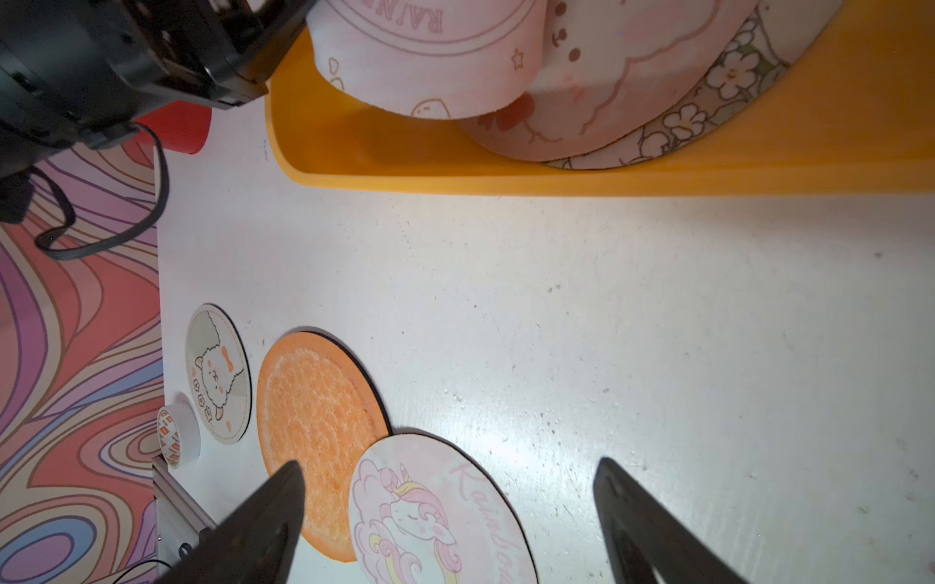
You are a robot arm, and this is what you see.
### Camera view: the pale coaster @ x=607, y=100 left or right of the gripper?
right

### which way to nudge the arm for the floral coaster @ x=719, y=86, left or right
right

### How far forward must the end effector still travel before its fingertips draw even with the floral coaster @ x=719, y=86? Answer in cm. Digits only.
12.0

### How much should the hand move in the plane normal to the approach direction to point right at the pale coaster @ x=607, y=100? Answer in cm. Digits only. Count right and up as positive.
8.1, 9.5

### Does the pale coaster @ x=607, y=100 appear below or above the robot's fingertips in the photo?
above

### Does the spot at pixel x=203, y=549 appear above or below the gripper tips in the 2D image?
below

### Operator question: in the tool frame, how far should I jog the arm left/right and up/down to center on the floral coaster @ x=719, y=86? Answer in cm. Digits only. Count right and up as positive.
12.5, 10.0

